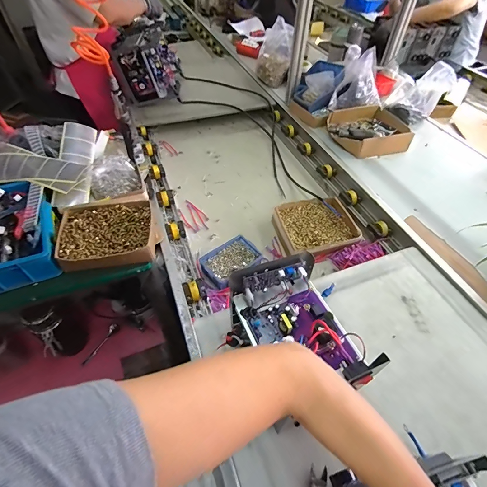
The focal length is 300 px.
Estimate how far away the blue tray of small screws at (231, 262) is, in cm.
80.3
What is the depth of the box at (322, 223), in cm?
89.5
